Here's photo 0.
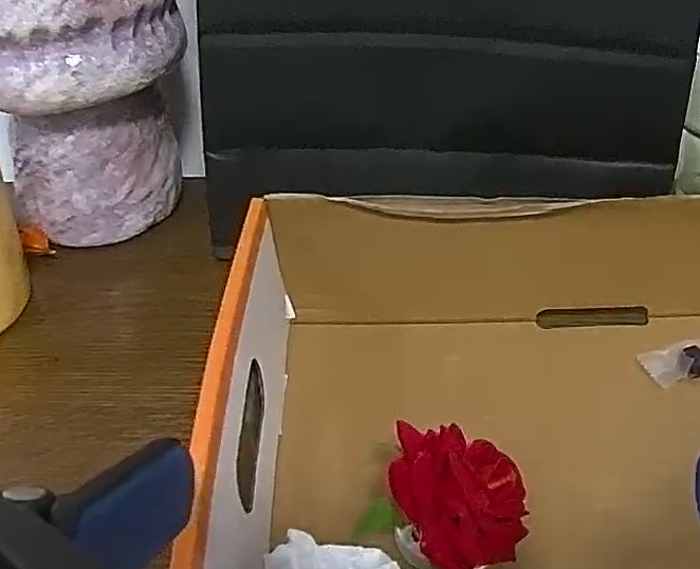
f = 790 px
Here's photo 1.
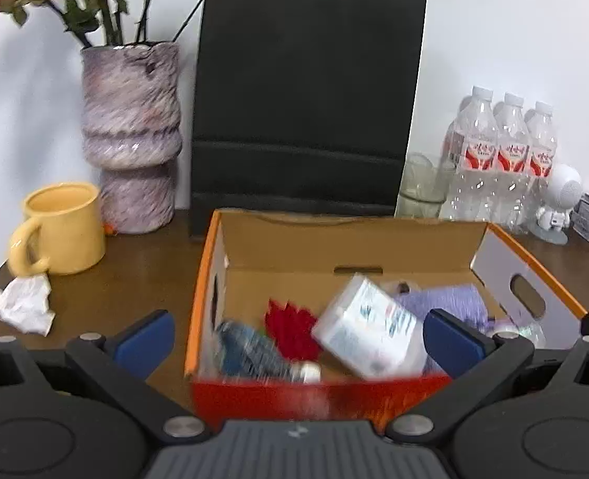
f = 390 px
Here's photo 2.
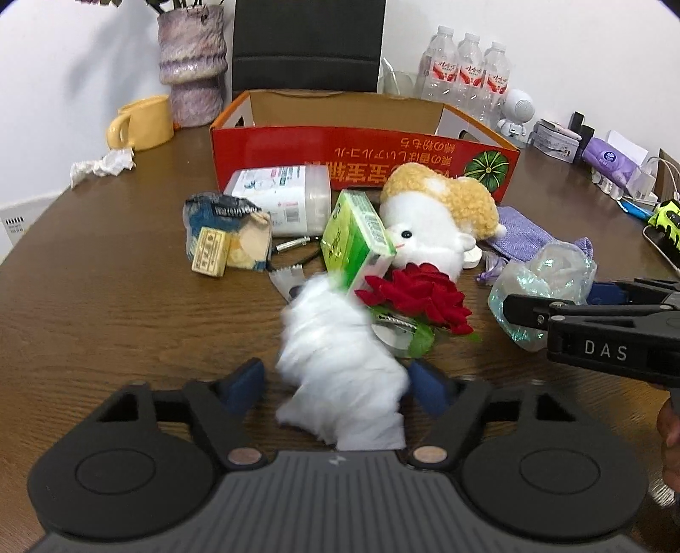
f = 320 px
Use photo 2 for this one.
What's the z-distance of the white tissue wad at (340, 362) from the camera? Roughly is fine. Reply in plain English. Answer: Estimated at 13cm.
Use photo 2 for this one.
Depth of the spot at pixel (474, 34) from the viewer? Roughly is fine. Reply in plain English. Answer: 48cm from the camera.
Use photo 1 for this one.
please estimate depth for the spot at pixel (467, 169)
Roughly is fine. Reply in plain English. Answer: Its depth is about 53cm.
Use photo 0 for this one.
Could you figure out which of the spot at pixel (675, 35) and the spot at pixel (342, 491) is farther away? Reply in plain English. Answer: The more distant is the spot at pixel (675, 35).
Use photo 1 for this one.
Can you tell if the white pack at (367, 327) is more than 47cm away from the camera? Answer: No
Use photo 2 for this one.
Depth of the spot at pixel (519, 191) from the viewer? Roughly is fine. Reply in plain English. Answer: It's about 39cm away.
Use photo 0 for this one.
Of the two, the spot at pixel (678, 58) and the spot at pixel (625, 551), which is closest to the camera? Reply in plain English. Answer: The spot at pixel (625, 551) is in front.
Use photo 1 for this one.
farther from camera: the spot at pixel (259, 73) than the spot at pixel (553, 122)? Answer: No
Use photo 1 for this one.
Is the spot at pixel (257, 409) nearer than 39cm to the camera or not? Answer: Yes
